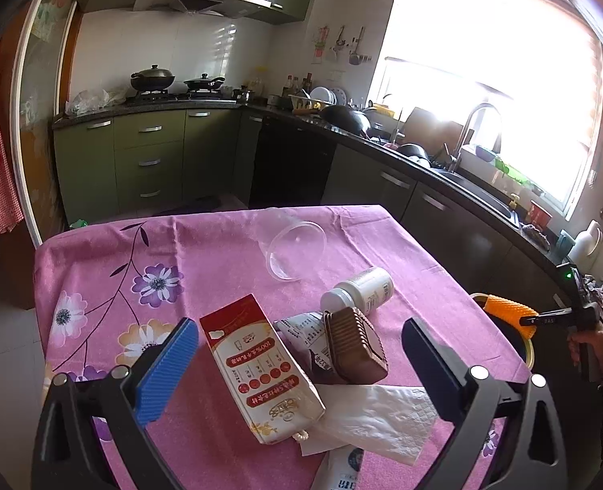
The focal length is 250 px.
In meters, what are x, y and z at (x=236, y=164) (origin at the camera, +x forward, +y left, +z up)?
(1.668, 0.463, 0.578)

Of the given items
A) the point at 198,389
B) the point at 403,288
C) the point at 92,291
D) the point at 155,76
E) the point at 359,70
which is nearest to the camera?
the point at 198,389

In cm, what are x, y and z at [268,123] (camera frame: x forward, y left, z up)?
(130.4, 18.7, 70.4)

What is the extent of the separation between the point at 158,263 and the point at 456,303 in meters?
0.43

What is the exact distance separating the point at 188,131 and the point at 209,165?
0.30m

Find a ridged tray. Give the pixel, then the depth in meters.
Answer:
(355,348), 0.168 meters

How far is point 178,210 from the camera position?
1.56 m

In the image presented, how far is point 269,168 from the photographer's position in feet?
4.57

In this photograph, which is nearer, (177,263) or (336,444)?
(336,444)

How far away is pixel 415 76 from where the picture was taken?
44.94 inches

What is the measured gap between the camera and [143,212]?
4.645ft

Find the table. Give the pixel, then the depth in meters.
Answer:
[205,245], 0.307 meters

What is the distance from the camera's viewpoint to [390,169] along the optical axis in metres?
0.85

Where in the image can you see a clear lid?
(295, 249)

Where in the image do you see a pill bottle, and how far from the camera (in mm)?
[358, 291], 239 mm

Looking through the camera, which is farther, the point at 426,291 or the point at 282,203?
the point at 282,203

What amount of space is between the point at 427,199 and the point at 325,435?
801 mm

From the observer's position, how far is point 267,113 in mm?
1284

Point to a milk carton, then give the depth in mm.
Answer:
(261, 369), 159 mm

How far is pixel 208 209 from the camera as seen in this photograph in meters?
1.66

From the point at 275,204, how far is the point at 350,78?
1031 millimetres

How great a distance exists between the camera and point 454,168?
1.02 m

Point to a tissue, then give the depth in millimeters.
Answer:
(376, 420), 133 millimeters
